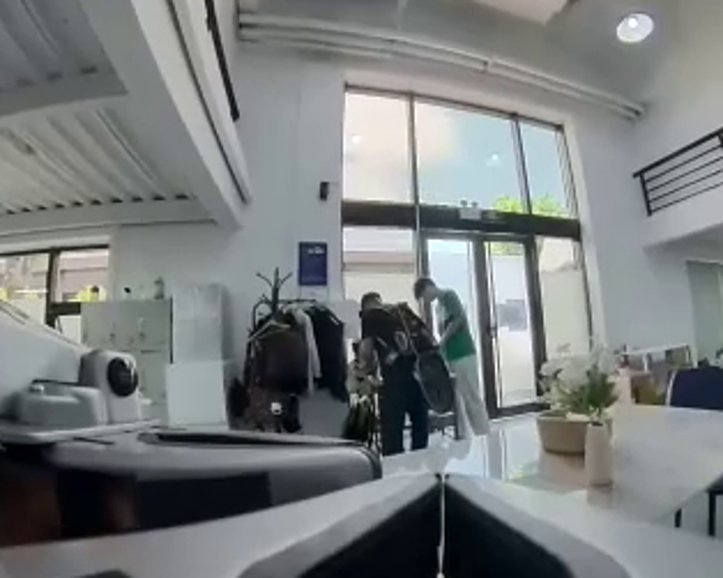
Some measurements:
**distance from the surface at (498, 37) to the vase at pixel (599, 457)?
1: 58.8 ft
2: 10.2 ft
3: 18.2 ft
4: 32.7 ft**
3

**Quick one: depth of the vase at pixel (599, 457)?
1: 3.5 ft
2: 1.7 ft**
2

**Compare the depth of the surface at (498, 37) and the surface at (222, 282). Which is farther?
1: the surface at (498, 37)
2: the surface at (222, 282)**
1

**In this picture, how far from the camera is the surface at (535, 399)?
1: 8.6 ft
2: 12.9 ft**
2

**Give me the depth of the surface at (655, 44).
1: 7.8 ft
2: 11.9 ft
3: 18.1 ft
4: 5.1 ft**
2

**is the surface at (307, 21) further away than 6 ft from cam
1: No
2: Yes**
2

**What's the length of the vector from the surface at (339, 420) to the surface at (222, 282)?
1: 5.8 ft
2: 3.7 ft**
1

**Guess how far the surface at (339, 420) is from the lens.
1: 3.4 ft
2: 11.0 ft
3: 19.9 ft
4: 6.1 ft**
2

